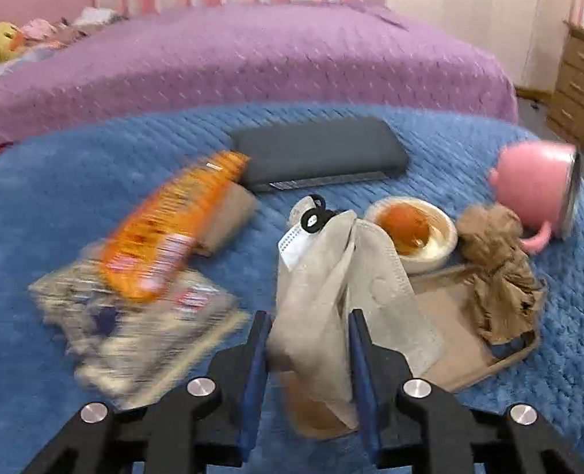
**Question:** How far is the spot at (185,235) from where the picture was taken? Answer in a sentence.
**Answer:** The distance between the camera and the spot at (185,235) comes out to 21.0 cm.

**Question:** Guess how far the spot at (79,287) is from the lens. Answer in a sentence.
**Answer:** The z-distance from the camera to the spot at (79,287) is 19.2 cm.

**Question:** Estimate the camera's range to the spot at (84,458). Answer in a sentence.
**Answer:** The depth at the spot at (84,458) is 4.9 cm.

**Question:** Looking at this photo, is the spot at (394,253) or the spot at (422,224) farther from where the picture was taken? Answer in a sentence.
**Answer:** Given the spot at (394,253) and the spot at (422,224), the farther one from the lens is the spot at (422,224).

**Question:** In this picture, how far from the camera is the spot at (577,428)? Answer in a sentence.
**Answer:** The camera is separated from the spot at (577,428) by 12.5 cm.

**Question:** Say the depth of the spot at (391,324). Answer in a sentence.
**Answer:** The spot at (391,324) is at a depth of 13.5 cm.

